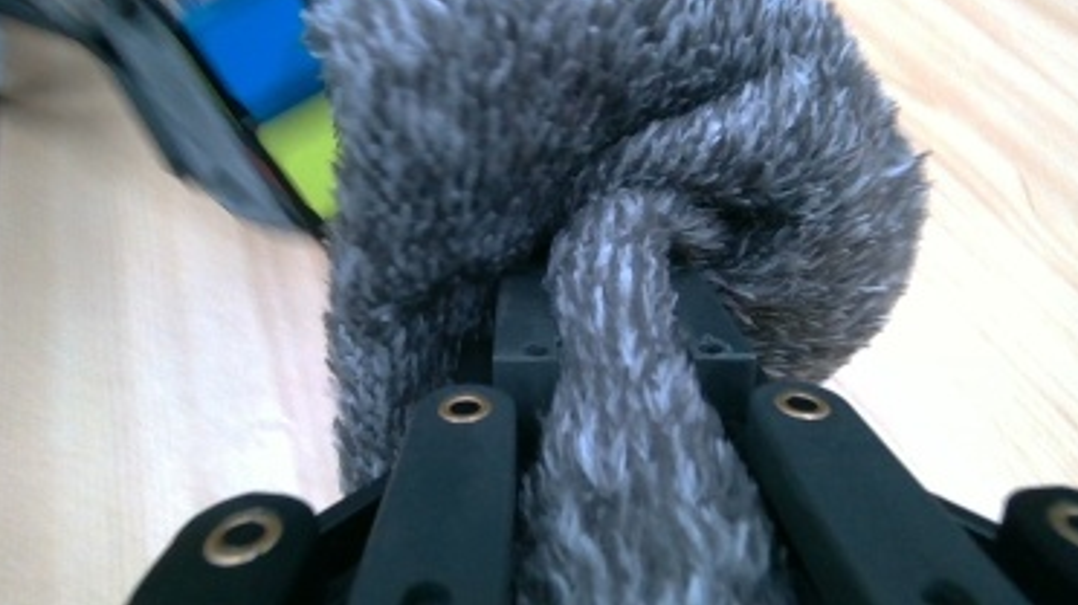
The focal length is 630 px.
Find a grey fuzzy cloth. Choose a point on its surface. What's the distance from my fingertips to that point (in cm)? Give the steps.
Where the fingertips would meet: pixel (590, 296), depth ≈ 11.2 cm
Grey fuzzy cloth: pixel (609, 160), depth ≈ 8.9 cm
Ahead = object depth − fingertip depth = 8.9 − 11.2 = -2.3 cm
Right of the fingertips ≈ 0.1 cm
Down from the fingertips ≈ -2.1 cm
Straight-line distance = √(ahead² + right² + down²) = √((-2.3)² + 0.1² + (-2.1)²) = 3.1 cm
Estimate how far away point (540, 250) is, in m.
0.093
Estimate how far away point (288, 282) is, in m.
0.210
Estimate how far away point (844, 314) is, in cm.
10.5
